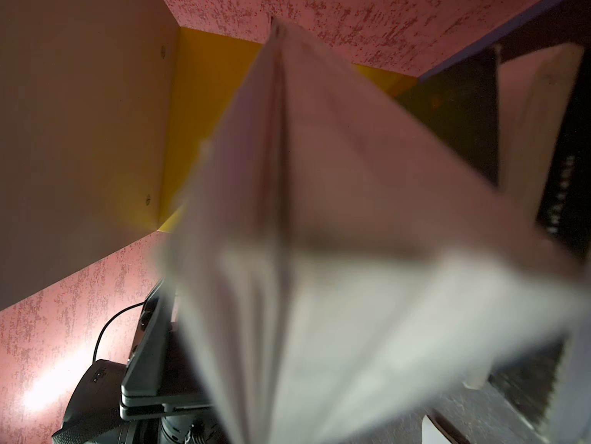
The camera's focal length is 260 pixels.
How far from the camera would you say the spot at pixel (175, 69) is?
approx. 25.3 cm

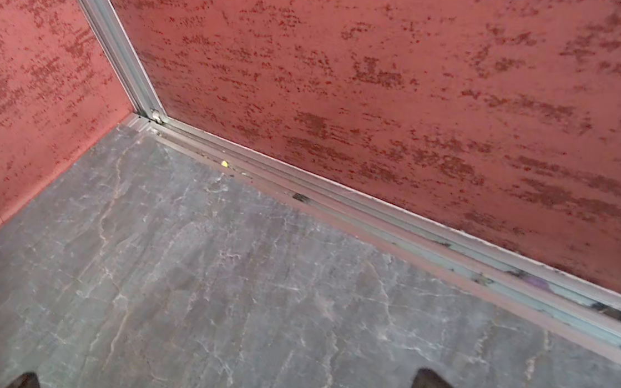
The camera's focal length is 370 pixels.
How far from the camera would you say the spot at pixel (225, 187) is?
approx. 42.4 cm

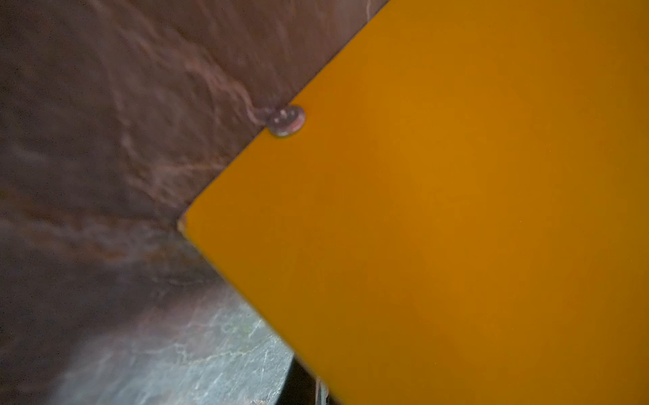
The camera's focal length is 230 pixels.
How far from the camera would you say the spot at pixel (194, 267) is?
approx. 6.4 cm

